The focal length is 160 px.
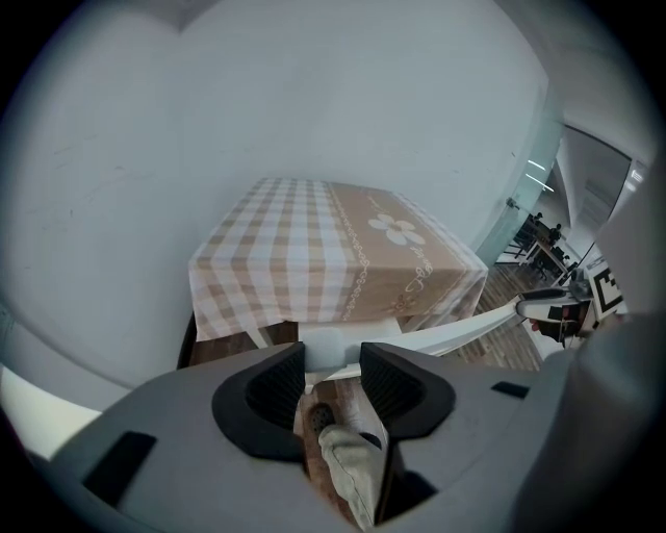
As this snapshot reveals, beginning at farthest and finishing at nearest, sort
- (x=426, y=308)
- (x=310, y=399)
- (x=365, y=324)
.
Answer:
(x=310, y=399)
(x=365, y=324)
(x=426, y=308)

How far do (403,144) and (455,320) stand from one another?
35.81 inches

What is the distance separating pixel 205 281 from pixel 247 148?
0.706 meters

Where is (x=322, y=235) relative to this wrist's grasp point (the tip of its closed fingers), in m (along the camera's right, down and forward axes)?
(-0.034, -0.123, 0.243)

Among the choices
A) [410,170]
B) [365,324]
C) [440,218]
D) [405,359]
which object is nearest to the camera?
[405,359]

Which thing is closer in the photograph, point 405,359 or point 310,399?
point 405,359

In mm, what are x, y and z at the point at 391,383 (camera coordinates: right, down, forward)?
(30, 61, 68)

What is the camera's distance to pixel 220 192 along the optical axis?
2.265 feet

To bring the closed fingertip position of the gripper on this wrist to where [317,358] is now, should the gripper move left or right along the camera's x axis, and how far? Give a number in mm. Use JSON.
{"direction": "left", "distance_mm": 19}

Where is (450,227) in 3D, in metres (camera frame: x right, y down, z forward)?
(0.991, -0.332, 1.137)

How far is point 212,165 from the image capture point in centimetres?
59.4

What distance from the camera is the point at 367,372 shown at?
91mm

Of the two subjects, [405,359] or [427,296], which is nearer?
[405,359]

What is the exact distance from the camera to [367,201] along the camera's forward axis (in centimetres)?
59.2

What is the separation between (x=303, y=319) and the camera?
16.14 inches

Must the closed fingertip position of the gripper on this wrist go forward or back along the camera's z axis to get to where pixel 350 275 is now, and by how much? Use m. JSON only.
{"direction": "forward", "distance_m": 0.199}

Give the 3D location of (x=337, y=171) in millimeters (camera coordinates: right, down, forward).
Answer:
(22, -503, 754)

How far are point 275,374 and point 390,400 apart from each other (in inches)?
2.46

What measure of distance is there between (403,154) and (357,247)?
0.779 meters

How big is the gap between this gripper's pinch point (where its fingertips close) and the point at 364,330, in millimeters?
466

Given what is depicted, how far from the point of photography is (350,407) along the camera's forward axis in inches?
25.39

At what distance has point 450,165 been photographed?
784 mm

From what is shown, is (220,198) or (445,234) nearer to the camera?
(445,234)

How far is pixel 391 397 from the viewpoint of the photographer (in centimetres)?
6.6

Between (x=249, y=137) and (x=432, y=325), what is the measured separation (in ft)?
4.004

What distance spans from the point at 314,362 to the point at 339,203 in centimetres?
51.2

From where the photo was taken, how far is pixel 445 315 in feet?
1.840
